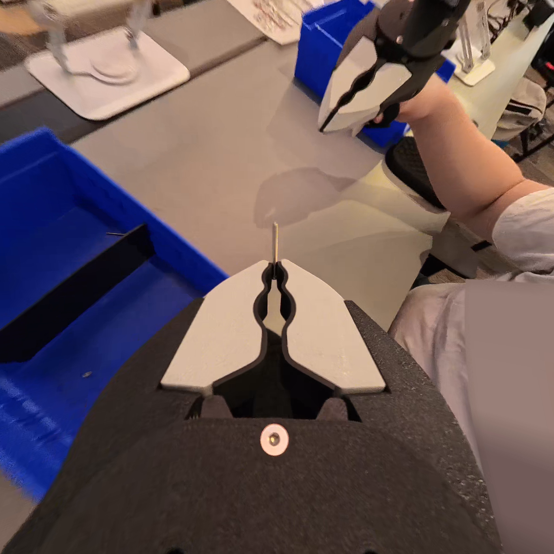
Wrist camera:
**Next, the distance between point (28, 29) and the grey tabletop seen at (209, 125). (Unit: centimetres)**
23.2

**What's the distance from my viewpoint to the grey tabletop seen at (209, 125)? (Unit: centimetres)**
43.5

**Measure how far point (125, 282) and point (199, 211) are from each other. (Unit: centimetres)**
15.1

